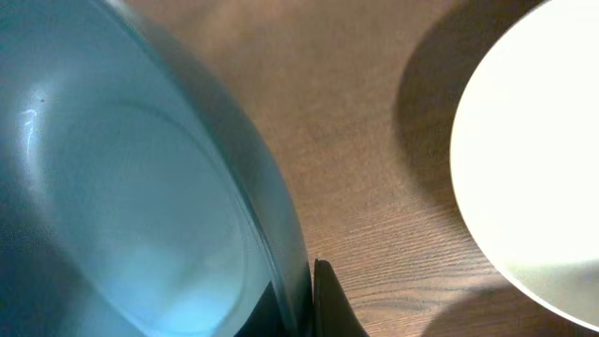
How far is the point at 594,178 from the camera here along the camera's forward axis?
205 mm

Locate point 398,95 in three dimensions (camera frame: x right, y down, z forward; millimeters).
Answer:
(81, -57, 241)

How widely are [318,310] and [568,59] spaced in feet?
0.842

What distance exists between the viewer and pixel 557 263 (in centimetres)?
20.8

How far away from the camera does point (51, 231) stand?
0.139 meters

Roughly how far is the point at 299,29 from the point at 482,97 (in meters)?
0.156

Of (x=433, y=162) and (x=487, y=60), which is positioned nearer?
(x=487, y=60)

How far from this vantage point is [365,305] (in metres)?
0.243

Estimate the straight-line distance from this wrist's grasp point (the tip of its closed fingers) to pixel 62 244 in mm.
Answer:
117

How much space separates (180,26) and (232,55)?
0.068 m

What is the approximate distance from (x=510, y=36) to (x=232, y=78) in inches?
8.39

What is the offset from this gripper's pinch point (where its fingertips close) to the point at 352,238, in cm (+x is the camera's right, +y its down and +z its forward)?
(4.5, 2.3, 15.2)

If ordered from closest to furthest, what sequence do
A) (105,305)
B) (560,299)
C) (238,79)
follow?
1. (105,305)
2. (560,299)
3. (238,79)

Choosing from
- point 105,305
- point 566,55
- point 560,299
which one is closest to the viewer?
point 105,305

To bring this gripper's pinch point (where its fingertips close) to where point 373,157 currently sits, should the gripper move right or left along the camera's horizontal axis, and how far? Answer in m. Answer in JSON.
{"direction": "right", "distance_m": 0.062}

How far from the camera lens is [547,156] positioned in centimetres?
21.3

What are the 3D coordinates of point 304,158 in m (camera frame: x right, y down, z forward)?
(0.007, -0.007, 0.260)

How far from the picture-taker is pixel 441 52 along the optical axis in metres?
0.234

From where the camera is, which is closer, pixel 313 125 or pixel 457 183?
pixel 457 183

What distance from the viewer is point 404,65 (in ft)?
0.790

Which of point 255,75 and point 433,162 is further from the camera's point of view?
point 255,75

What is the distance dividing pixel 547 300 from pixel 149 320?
21.7 centimetres

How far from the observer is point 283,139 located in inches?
10.46

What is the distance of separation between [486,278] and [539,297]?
0.150 ft

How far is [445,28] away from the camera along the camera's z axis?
0.234 meters

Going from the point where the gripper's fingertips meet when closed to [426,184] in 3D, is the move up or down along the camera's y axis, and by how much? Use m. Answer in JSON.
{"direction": "up", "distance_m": 0.021}

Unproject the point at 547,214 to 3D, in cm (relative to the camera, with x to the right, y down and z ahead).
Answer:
(17.7, 3.3, 21.2)
